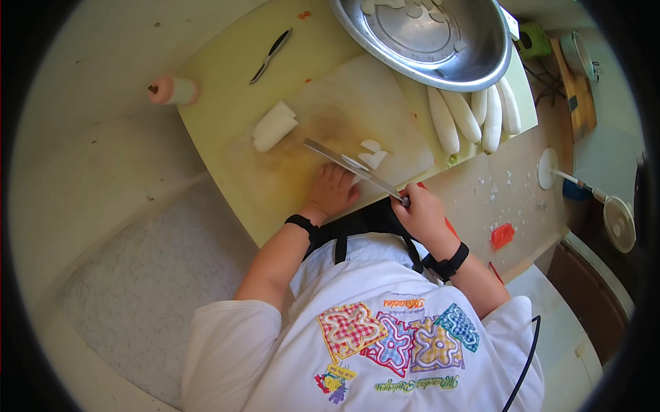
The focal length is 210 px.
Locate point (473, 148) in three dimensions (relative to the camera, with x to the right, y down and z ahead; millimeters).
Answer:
(382, -153, 447)

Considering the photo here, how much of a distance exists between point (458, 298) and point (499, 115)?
455 mm

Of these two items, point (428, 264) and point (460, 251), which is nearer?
point (460, 251)

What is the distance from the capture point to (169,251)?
1.849ft

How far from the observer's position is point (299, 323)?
21.7 centimetres

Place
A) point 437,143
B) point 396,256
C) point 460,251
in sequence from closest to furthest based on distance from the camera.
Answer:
point 460,251, point 396,256, point 437,143

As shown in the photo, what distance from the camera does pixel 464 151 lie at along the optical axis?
43.3 cm

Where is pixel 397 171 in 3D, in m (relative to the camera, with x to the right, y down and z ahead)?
(0.158, -0.081, 0.466)

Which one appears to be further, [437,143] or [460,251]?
[437,143]

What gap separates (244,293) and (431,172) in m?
0.474

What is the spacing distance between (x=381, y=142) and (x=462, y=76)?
0.850 feet

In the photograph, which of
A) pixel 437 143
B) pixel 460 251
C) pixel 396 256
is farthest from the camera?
pixel 437 143

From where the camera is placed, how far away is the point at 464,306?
0.801 ft

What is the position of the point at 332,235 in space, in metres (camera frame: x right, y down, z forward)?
(0.008, 0.070, 0.511)

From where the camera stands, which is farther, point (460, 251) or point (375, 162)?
point (375, 162)

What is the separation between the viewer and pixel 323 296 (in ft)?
0.827

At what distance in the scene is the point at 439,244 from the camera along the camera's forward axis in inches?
13.26

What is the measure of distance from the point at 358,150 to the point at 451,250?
0.286m

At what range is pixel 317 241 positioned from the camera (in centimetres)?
52.5

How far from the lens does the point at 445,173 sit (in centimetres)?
121.9

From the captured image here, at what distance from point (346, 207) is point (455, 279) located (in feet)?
0.908

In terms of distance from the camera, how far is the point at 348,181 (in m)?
0.426

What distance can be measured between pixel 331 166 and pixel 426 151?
0.230 meters
